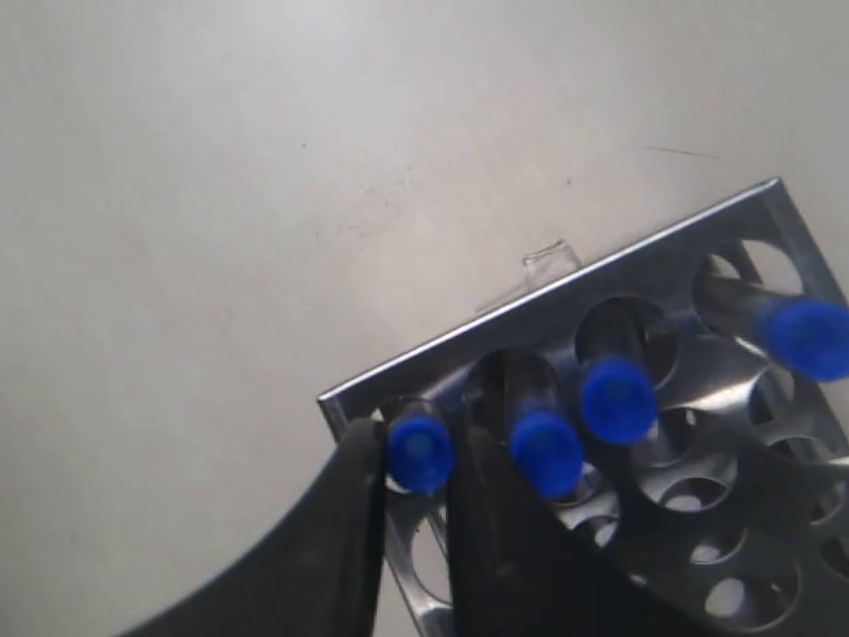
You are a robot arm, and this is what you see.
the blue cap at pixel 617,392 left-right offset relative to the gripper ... 31 mm right
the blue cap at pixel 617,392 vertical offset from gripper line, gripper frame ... 21 mm up
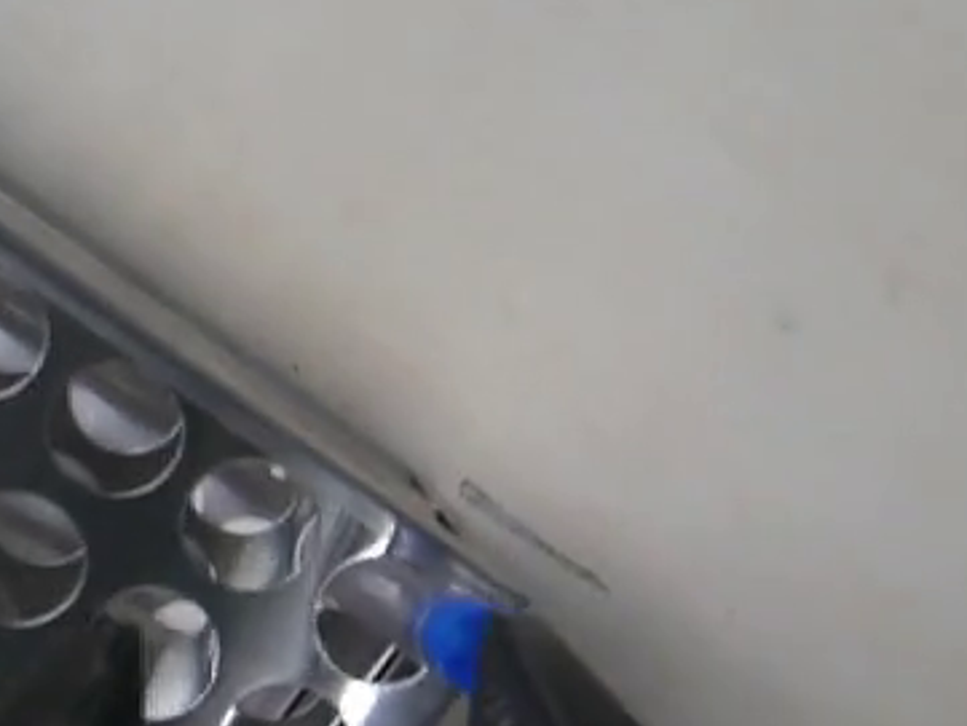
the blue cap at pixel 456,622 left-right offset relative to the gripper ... 20 mm right
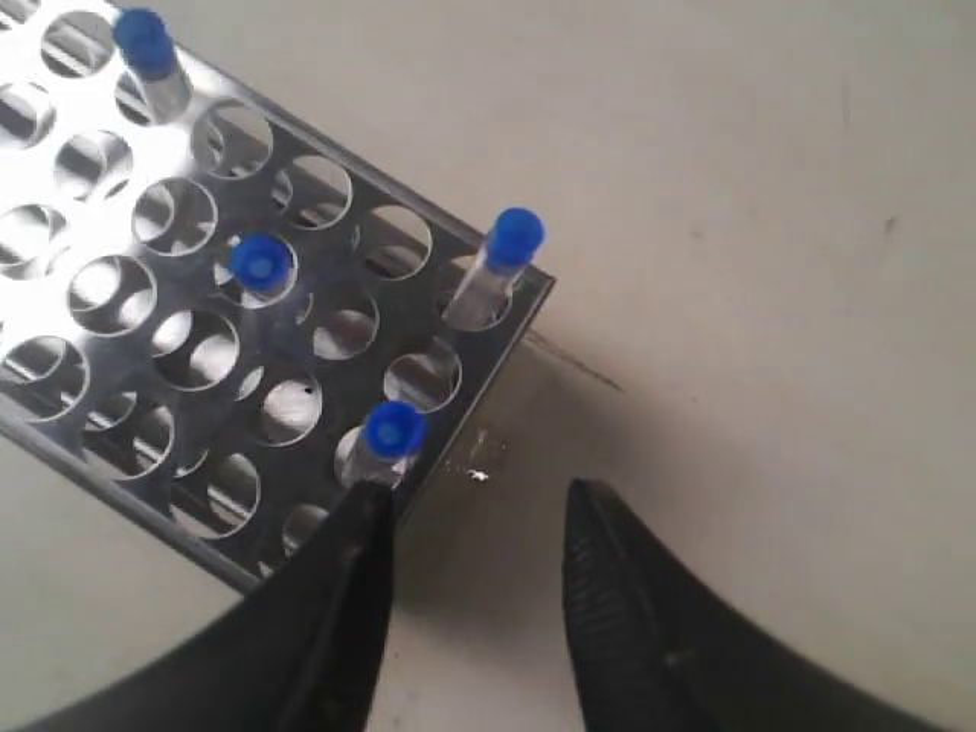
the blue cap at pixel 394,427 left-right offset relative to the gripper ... 18 mm left
